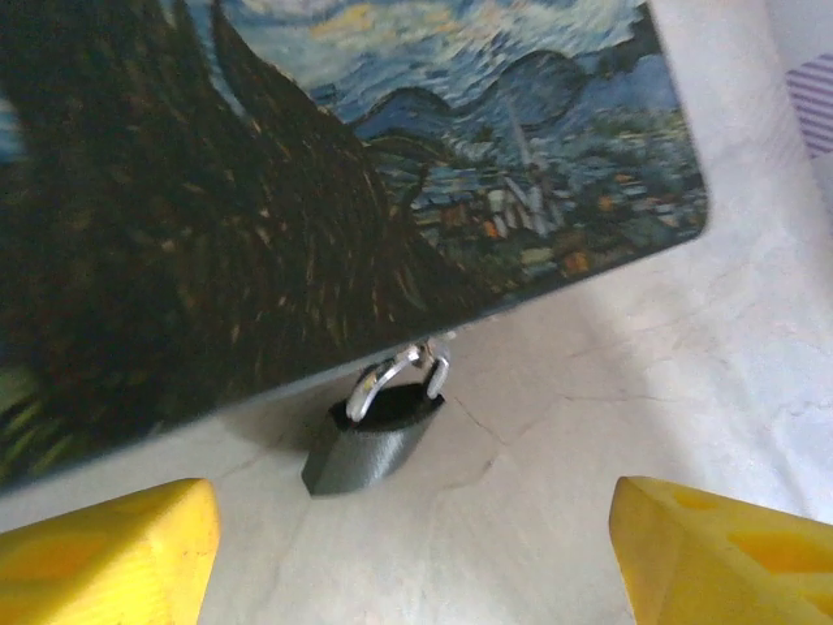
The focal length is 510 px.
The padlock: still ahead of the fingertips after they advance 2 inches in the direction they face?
No.
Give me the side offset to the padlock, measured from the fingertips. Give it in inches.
0.4 inches to the left.
